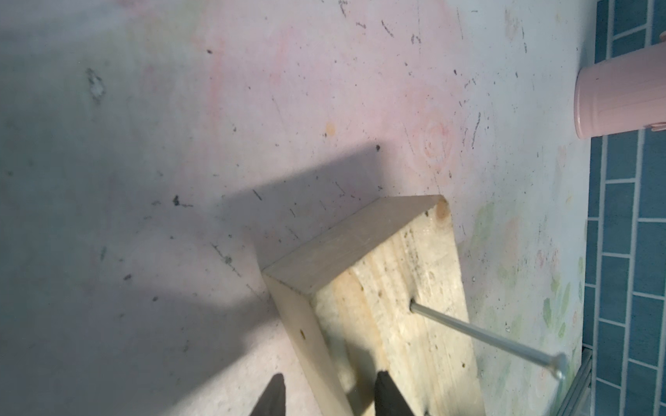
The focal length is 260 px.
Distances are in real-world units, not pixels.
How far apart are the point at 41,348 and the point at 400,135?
16.7 centimetres

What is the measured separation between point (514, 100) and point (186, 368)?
311 mm

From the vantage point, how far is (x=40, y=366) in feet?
0.224

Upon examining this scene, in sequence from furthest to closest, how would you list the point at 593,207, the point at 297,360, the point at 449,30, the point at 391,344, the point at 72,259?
the point at 593,207
the point at 449,30
the point at 297,360
the point at 391,344
the point at 72,259

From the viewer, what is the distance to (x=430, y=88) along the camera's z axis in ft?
0.570

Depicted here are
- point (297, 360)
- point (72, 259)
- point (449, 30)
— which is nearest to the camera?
point (72, 259)

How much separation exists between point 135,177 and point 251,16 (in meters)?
0.070

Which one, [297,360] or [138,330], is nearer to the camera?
[138,330]

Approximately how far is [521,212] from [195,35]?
0.310 m

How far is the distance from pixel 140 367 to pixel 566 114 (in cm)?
48.1

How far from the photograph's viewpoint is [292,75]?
114 mm

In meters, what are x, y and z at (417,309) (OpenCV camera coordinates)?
(0.032, 0.037, 0.099)

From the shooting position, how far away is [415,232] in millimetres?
102

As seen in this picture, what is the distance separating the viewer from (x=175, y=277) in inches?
3.47

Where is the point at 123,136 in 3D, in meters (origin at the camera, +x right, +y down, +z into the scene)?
(-0.064, -0.020, 0.081)

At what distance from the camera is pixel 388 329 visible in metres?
0.093

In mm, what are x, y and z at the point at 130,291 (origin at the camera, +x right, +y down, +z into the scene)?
(-65, 25, 81)

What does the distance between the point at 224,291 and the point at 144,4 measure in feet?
0.299

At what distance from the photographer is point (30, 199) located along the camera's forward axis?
0.069 meters

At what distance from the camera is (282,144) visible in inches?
4.41

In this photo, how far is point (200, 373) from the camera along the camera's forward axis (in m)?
0.092

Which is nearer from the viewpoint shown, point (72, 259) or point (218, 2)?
point (72, 259)
